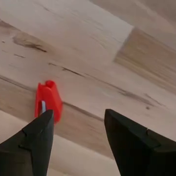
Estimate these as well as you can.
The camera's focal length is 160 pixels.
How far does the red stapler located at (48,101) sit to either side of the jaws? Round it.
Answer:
Approximately 3cm left.
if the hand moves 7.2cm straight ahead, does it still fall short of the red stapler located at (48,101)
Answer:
Nope
